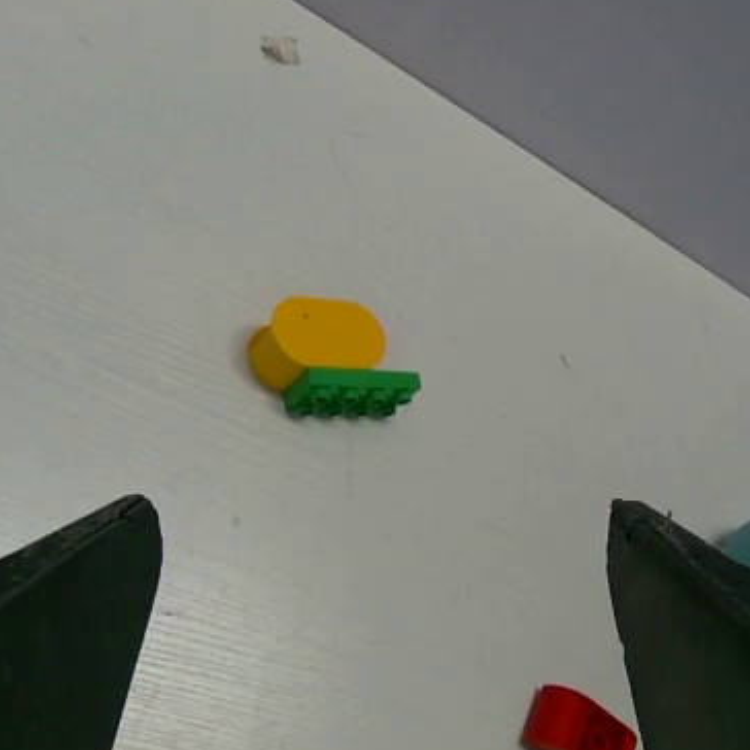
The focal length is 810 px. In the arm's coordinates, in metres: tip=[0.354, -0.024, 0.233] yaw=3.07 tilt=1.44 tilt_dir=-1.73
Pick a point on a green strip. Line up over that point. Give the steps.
Green strip: at (353, 394)
Where the gripper would land: (86, 707)
Gap right in the image ≈ 0.087 m
Gap up in the image ≈ 0.152 m
Image right, in the arm's axes = (cos(yaw), sin(yaw)) = (cos(3.07), sin(3.07)) = (-0.997, 0.072)
Image up, in the arm's axes = (-sin(yaw), cos(yaw)) = (-0.072, -0.997)
Move = gap right × image right + gap up × image up = 0.087 × (-0.997, 0.072) + 0.152 × (-0.072, -0.997) = (-0.098, -0.145) m
Target = tip + move = (0.354, -0.024) + (-0.098, -0.145) = (0.256, -0.169) m
Length of the move = √((-0.098)² + (-0.145)²) = 0.175 m
Lined up to begin with (within 0.02 m)? 0.175 ≥ 0.02, so no
